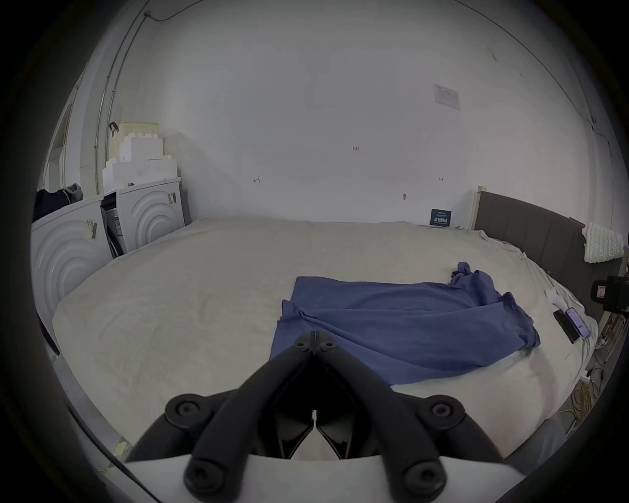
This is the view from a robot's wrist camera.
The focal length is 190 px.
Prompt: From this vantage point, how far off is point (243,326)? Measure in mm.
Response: That's 330 mm.

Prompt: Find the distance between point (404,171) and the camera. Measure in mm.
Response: That's 1036 mm.

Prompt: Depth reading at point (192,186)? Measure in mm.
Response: Maybe 1194 mm.

